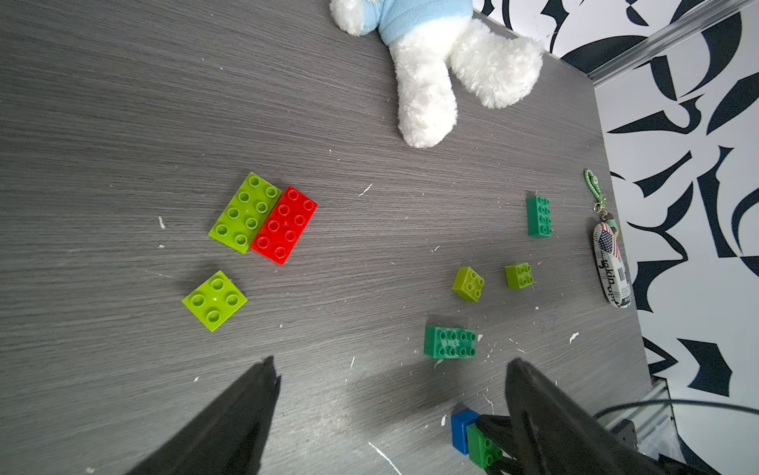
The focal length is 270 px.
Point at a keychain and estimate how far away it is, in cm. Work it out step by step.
Pixel: (610, 264)
Edges: (591, 171), (619, 307)
Size in pixels = √((619 − 591)² + (307 − 171)²) = 139 px
True size ≈ 27.9 cm
Depth = focal length × true size / size in pixels = 270 × 27.9 / 139 = 54.2 cm
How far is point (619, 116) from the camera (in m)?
0.692
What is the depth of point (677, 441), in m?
0.614
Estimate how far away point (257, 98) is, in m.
0.265
